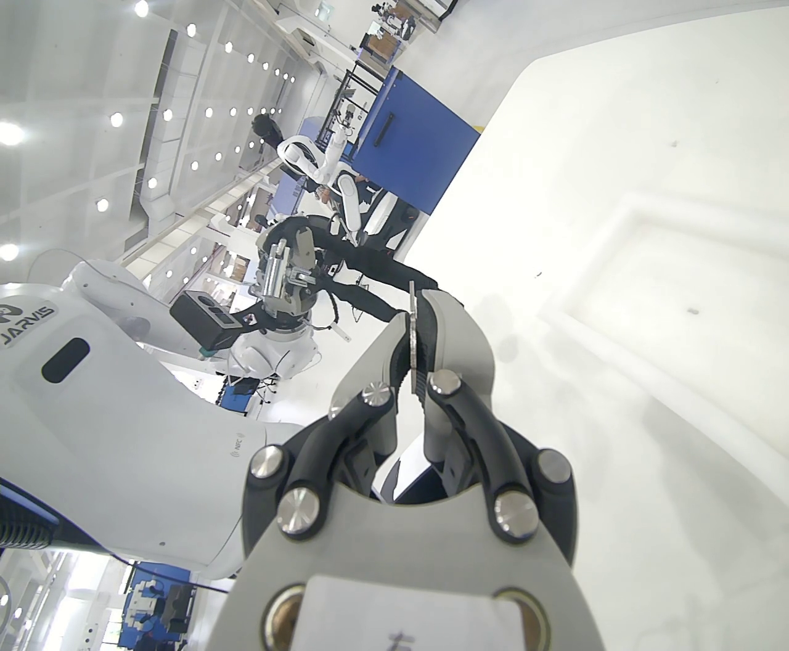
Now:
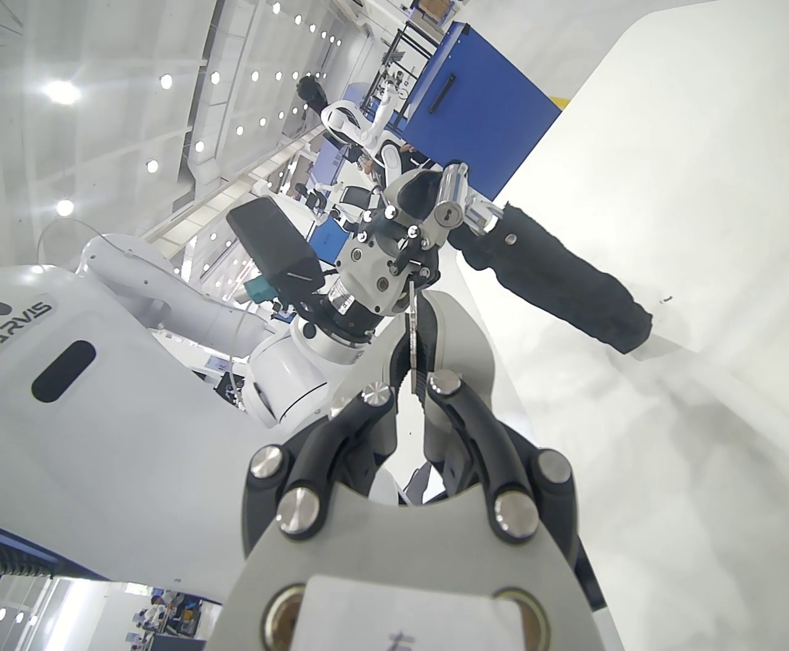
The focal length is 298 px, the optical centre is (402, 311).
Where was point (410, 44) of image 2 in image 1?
[359, 83]
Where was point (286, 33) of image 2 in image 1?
[240, 71]
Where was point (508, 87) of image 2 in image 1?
[438, 123]
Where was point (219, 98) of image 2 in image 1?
[172, 134]
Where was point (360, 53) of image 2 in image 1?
[314, 89]
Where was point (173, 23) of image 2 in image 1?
[124, 63]
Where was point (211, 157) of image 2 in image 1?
[164, 193]
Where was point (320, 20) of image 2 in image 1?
[272, 58]
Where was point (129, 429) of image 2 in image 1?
[121, 410]
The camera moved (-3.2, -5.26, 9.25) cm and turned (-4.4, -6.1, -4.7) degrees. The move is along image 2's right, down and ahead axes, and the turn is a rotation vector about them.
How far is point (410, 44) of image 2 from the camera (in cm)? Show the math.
Match in image 1: (359, 83)
Lens distortion: too large to triangulate
Estimated depth ≈ 357.1 cm
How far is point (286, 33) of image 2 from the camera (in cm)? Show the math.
Match in image 1: (240, 71)
Lens distortion: too large to triangulate
Estimated depth ≈ 487.6 cm
